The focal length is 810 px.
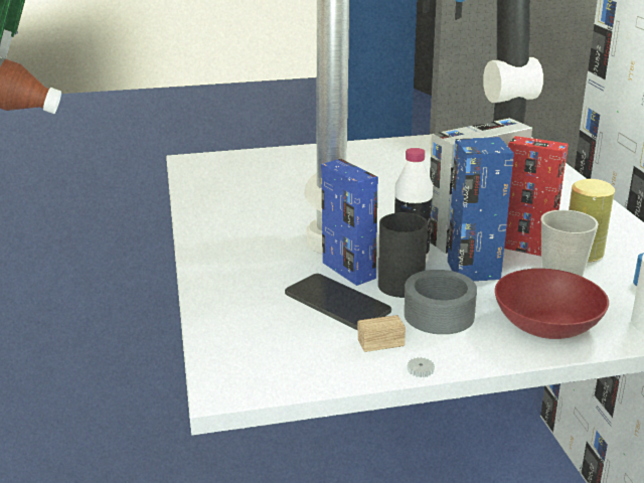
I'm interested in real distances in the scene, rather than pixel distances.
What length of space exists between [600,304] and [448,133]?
36.5cm

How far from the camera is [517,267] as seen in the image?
1.31 metres

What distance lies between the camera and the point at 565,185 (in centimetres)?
160.6

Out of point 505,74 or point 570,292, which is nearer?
point 570,292

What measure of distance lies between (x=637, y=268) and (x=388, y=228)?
384 millimetres

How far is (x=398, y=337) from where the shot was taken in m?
1.10

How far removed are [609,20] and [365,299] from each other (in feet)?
3.28

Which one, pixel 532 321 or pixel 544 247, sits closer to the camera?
pixel 532 321

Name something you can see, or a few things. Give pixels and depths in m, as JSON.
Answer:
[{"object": "gear", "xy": [421, 367], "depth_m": 1.053}, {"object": "bowl", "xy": [550, 302], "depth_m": 1.192}, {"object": "box", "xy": [533, 190], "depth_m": 1.300}]

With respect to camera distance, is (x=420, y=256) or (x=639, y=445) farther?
(x=639, y=445)

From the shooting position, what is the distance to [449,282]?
1195 mm

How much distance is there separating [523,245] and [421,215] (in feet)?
0.64

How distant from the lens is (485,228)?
1.23 meters

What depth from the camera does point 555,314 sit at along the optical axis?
117.2cm

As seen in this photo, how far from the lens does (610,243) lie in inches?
54.38

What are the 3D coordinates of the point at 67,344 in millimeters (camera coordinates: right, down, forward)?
(-851, 345, 2728)

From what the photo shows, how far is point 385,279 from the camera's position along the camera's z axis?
122.6 centimetres

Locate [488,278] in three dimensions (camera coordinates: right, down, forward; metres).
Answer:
(0.260, 0.057, 1.269)
